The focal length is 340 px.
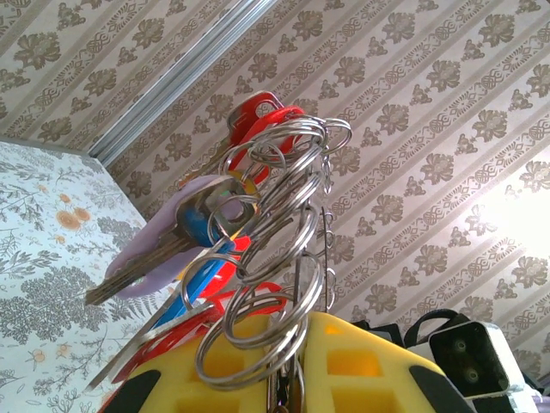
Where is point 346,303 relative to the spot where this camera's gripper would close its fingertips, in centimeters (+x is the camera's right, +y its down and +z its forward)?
(15.1, 17.9, 65.0)

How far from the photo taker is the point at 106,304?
0.49m

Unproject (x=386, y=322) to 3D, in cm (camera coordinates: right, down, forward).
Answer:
(23.8, 25.3, 73.2)

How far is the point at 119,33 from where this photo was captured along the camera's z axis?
1.928 ft

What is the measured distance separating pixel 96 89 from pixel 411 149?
65.8 centimetres

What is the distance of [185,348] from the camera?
7.2 cm

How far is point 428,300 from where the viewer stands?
71.7 cm

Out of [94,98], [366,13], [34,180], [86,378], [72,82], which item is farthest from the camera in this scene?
[366,13]

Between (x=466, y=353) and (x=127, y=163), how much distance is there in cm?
81.1

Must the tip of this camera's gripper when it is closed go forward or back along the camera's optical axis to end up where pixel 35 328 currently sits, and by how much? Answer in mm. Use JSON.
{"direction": "forward", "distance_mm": 284}

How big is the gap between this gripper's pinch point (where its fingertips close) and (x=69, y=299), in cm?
45.5

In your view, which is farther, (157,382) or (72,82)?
(72,82)

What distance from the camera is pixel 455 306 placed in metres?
0.71

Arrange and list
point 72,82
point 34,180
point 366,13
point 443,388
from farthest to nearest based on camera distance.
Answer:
point 366,13, point 72,82, point 34,180, point 443,388

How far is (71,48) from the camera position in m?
0.55

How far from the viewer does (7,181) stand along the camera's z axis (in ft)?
1.64

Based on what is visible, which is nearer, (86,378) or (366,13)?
(86,378)

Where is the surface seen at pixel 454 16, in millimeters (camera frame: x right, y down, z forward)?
(371, -400, 698)

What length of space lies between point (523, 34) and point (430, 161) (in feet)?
1.01

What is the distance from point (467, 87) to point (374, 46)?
8.39 inches

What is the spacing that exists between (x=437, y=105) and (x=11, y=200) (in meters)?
0.79

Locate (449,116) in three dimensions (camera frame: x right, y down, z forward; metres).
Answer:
(0.364, -0.191, 0.704)

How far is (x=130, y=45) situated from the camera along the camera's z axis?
0.63 m

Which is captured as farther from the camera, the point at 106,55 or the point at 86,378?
the point at 106,55

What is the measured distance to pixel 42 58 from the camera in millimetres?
527

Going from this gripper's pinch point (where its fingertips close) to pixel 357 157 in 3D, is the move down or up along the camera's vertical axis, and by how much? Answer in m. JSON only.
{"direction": "up", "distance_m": 0.142}

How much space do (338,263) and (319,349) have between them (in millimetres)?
693
